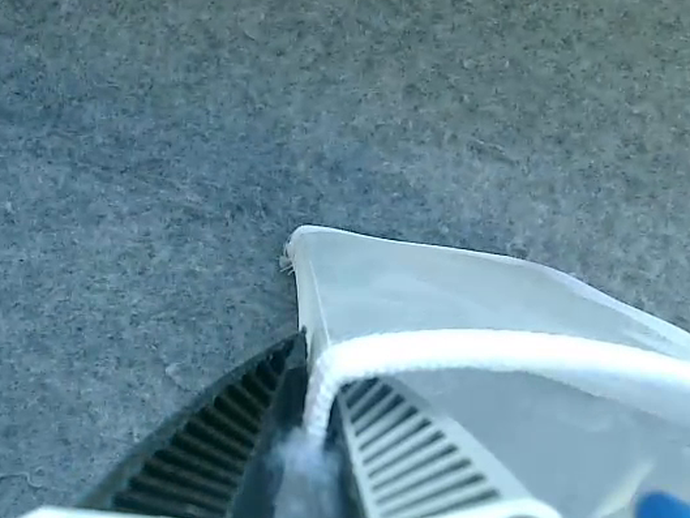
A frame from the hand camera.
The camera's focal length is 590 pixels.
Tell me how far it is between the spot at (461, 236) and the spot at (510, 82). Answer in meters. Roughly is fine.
0.09

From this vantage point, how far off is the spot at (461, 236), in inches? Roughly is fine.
12

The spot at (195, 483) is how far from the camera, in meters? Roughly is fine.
0.09

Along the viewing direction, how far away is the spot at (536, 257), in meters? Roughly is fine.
0.31

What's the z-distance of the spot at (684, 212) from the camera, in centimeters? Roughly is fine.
32

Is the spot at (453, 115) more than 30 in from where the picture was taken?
No.

